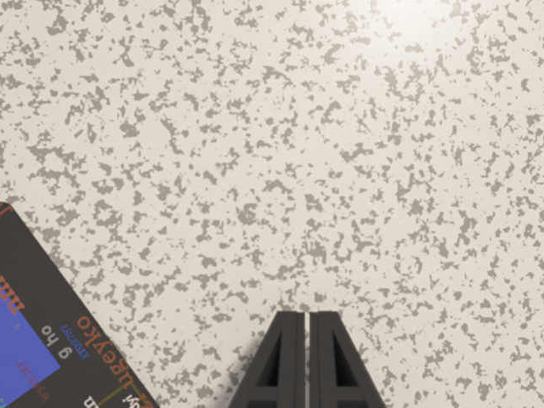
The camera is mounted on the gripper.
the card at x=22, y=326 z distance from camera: 11.7 cm
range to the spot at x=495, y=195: 12.2 cm
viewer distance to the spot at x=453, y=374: 11.9 cm
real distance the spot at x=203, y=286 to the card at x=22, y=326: 4.4 cm
